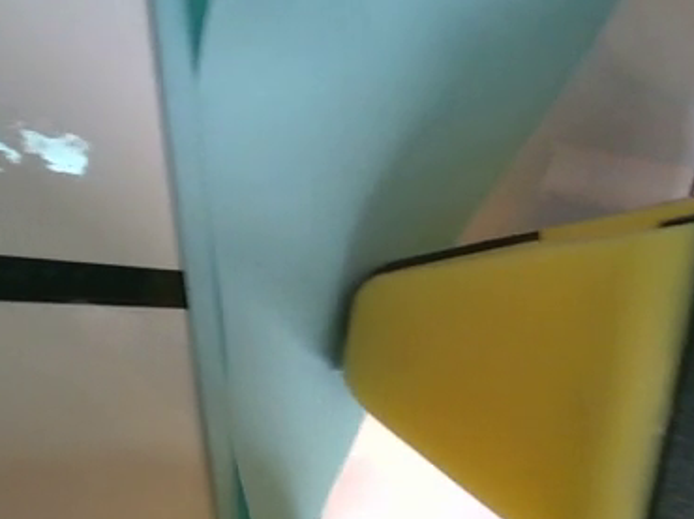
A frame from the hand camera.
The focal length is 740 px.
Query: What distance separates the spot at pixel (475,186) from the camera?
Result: 10.8cm.
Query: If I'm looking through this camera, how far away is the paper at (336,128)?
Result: 8.6cm.
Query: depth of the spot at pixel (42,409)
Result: 6.7cm.
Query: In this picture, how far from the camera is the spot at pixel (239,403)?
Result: 8.5cm.
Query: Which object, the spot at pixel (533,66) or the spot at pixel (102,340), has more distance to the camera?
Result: The spot at pixel (533,66).
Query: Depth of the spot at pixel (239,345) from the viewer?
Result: 8.3cm.
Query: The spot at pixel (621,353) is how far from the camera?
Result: 6.6cm.
